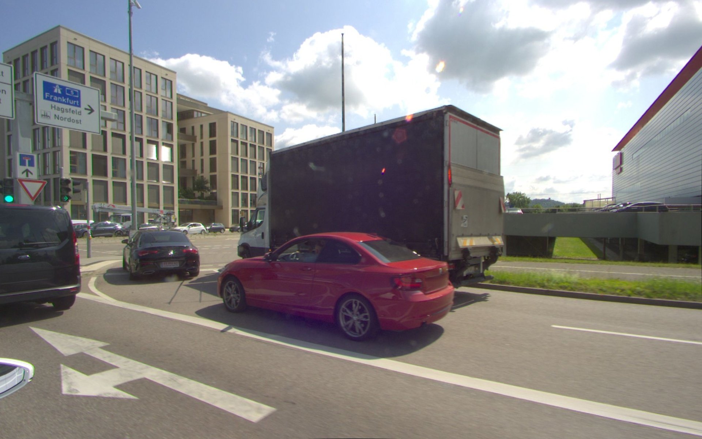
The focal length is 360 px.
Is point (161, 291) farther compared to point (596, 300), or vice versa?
point (161, 291)

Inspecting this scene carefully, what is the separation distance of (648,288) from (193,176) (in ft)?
272

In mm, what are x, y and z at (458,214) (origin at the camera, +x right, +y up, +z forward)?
(2032, 203, 6827)

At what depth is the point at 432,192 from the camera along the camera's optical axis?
7072mm

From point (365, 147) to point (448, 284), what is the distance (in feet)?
14.1

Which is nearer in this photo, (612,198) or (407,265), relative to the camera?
(407,265)

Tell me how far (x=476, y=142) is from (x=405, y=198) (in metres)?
1.82

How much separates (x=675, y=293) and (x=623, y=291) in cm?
88

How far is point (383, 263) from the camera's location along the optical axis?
485cm

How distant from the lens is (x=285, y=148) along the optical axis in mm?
10581

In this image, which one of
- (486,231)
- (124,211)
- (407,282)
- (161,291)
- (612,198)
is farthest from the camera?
(612,198)

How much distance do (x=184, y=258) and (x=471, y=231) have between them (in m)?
7.56

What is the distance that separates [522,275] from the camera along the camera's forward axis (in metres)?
9.21

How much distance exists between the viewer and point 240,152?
76.4 metres

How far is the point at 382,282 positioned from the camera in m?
4.66

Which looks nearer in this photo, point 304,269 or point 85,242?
point 304,269

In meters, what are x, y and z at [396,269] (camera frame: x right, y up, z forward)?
(0.59, -0.54, 4.71)

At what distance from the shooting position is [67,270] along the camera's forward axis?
19.5 feet

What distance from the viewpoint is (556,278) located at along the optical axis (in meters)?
8.81

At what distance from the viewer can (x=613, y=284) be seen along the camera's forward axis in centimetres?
824

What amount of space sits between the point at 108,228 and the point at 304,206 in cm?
3068

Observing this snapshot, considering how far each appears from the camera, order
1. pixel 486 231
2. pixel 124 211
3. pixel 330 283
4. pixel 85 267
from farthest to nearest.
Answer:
pixel 124 211 > pixel 486 231 > pixel 85 267 > pixel 330 283

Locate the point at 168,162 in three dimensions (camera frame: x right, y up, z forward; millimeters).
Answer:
(-31339, 10407, 61529)
